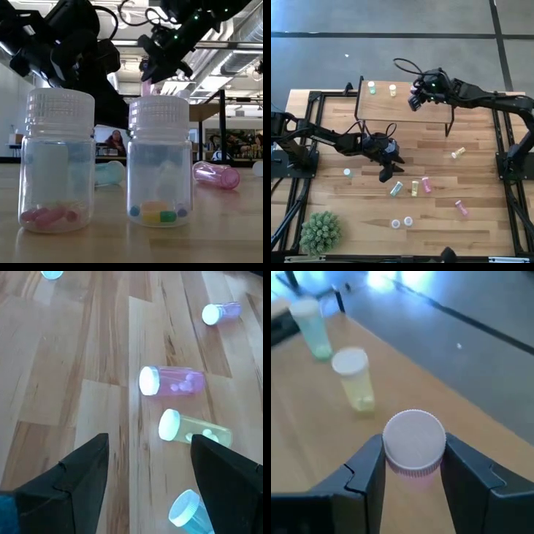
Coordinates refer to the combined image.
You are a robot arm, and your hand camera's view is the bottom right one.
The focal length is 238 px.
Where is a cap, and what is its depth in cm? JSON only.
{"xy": [413, 469], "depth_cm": 9.3}
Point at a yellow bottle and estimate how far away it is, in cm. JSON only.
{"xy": [354, 380], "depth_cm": 17.9}
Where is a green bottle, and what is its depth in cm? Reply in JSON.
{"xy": [311, 330], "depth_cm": 23.2}
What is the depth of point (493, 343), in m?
1.544
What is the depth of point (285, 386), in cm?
24.7
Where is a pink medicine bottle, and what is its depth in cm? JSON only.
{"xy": [413, 446], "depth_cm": 9.7}
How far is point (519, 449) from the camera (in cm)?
19.5
